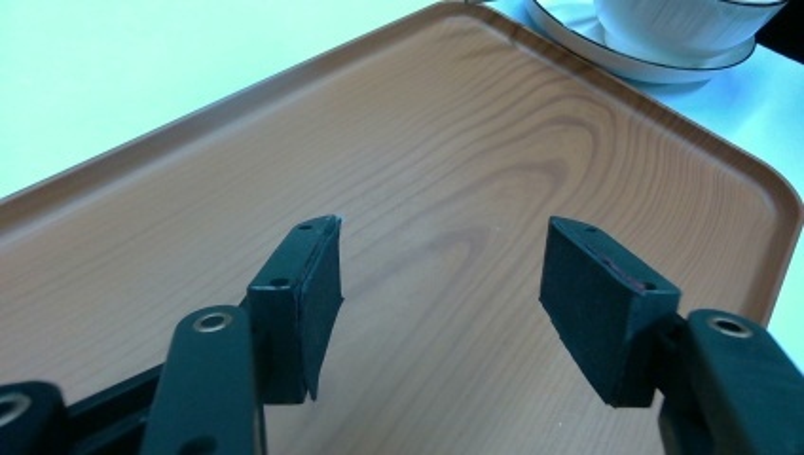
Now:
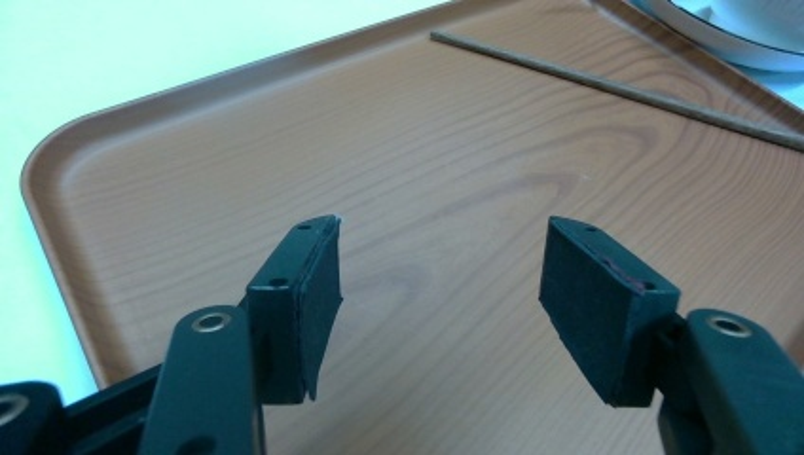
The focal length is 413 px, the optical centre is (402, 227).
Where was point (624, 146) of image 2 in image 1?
[536, 184]
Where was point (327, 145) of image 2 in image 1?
[211, 233]
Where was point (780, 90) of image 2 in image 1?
[673, 102]
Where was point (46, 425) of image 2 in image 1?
on the gripper
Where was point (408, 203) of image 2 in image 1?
hidden
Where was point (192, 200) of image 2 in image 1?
[42, 333]
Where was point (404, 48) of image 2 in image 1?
[296, 102]
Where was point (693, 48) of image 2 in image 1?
[591, 68]
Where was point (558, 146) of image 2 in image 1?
[469, 195]
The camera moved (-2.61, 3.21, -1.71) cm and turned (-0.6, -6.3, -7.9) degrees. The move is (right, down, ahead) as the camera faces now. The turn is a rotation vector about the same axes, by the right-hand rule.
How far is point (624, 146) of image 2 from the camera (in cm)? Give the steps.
Match in image 1: (536, 184)
Lens distortion: small
With the camera's turn undone = (536, 184) rotated by (0.6, 6.3, 7.9) degrees = (594, 201)
Disparity in y = 201 − 146 = 55 px
Pixels from centre = 201 − 227 = -26 px
Depth = (focal length × move down − pixels from centre × move ahead) / disparity = (413 × 3.21 − (-26) × (-1.71)) / 55 = (1325.73 − 44.46) / 55 = 1281.27 / 55 = 23.3 cm
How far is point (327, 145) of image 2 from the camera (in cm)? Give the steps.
Match in image 1: (211, 233)
Lens distortion: small
With the camera's turn undone = (211, 233) rotated by (0.6, 6.3, 7.9) degrees = (265, 206)
Disparity in x = 265 − 327 = -62 px
Pixels from centre = 265 − 402 = -137 px
Depth = (focal length × move right − pixels from centre × move ahead) / disparity = (413 × (-2.61) − (-137) × (-1.71)) / (-62) = (-1077.93 − 234.27) / (-62) = -1312.2 / (-62) = 21.2 cm
